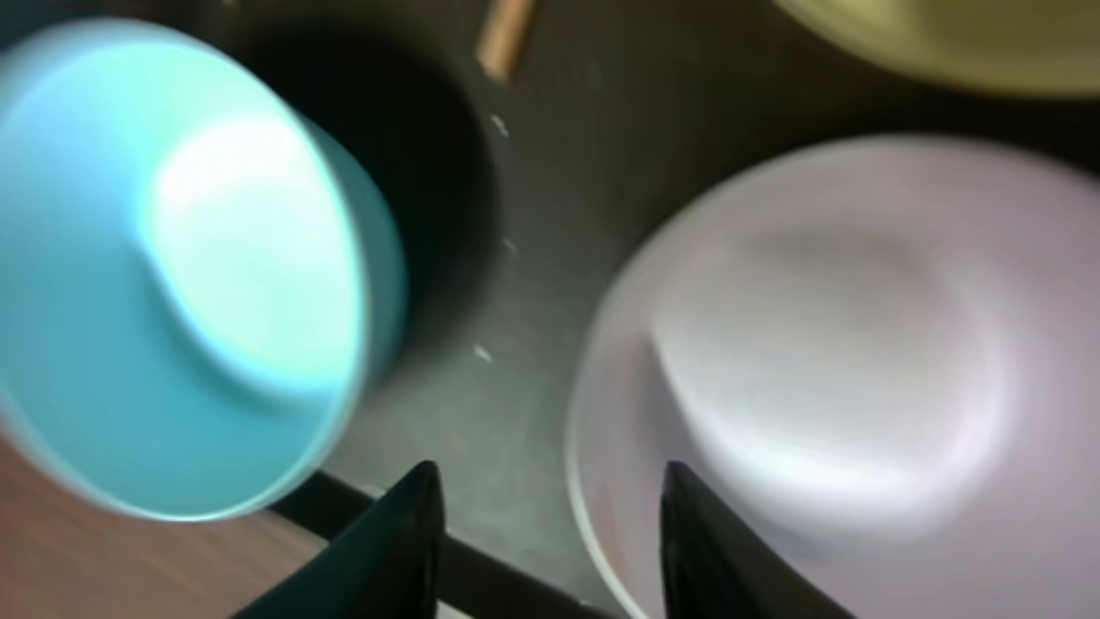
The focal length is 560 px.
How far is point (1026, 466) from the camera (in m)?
0.144
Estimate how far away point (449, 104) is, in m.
0.162
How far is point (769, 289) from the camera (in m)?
0.152
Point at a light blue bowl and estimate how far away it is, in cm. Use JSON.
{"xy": [203, 284], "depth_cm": 18.4}
